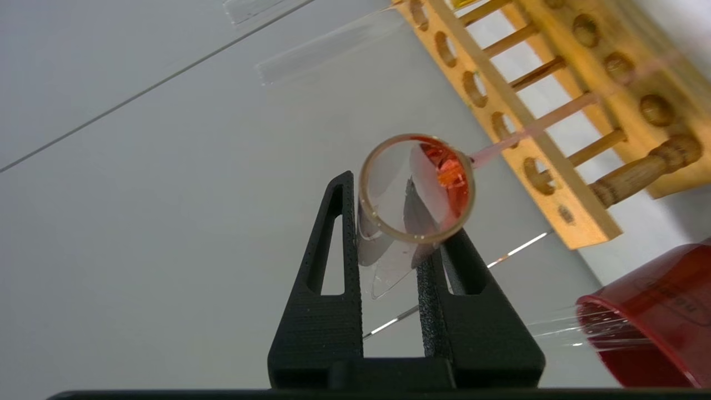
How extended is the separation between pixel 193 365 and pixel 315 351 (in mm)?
394

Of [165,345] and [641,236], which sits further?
[165,345]

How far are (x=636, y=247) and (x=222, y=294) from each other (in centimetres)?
40.3

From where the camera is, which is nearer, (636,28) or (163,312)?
(636,28)

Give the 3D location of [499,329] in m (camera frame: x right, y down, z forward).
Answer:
(0.030, 0.027, 0.074)

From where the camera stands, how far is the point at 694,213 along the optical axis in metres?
0.219

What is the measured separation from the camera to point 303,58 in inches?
18.52

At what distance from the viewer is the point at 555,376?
35.5cm

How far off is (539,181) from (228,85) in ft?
1.337

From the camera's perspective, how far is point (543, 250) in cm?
38.7

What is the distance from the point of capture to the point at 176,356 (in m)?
0.395

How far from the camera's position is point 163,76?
481 millimetres

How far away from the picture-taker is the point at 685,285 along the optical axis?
0.577 ft

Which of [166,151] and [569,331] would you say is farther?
[166,151]

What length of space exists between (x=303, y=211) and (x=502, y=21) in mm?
275

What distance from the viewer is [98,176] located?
1.493 feet

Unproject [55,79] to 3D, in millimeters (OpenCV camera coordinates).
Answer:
(-409, -162, 490)
